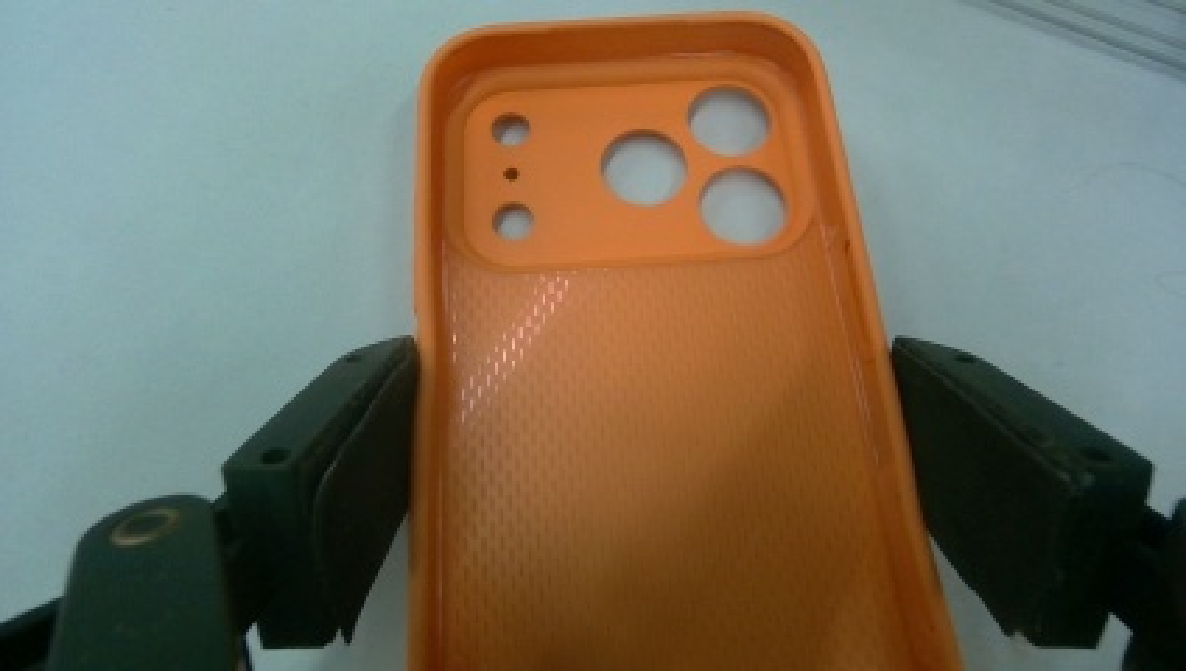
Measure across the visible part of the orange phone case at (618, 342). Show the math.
Physical size: about 6.7 cm
Endpoints: (420, 342), (885, 342)
Size in pixels = 885 - 420 = 465 px
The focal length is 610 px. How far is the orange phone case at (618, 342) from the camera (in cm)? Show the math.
Depth = focal length * physical size / size in pixels = 610 * 6.7 / 465 = 8.8 cm
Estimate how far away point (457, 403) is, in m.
0.089
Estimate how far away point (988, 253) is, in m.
0.115
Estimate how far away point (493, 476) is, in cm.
8.6
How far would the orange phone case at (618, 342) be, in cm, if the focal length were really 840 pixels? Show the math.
Depth = focal length * physical size / size in pixels = 840 * 6.7 / 465 = 12.1 cm
